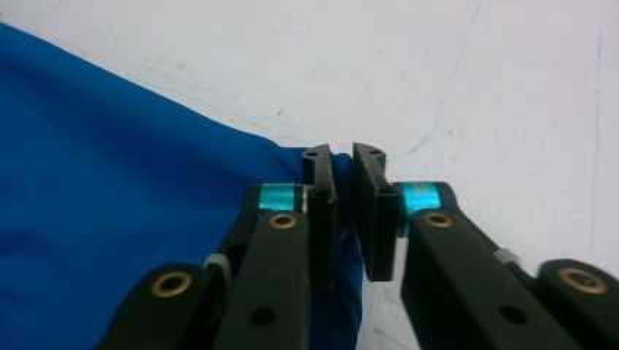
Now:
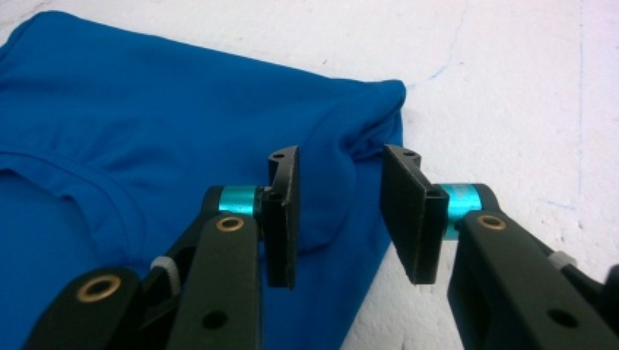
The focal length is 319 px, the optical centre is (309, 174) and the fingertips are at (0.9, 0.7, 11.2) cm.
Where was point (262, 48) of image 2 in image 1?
[203, 82]
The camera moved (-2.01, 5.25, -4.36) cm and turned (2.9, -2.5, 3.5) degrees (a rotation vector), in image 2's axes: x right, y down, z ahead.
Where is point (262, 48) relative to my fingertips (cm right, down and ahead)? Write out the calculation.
Match in image 1: (203, 82)
Lens distortion: small
With the camera's turn undone = (203, 82) rotated by (-2.9, 2.5, -3.5) degrees = (215, 106)
Disparity in y = 106 − 48 = 58 px
Pixels from centre = 106 − 174 = -68 px
Depth = (focal length × move down − pixels from centre × move ahead) ÷ disparity = (319 × 5.25 − (-68) × (-4.36)) ÷ 58 = (1674.75 − 296.48) ÷ 58 = 1378.27 ÷ 58 = 23.8 cm
Right of the camera = (x − centre x) × depth ÷ focal length = (262 − 309) × 23.8 ÷ 319 = -3.5 cm
Down from the camera = (y − centre y) × depth ÷ focal length = (48 − 174) × 23.8 ÷ 319 = -9.4 cm
From the fingertips = (right, down, depth) − fingertips = (-3.5, -9.4, 23.8) − (0.9, 0.7, 11.2) = (-4.4, -10.1, 12.6) cm
Between the fingers? no
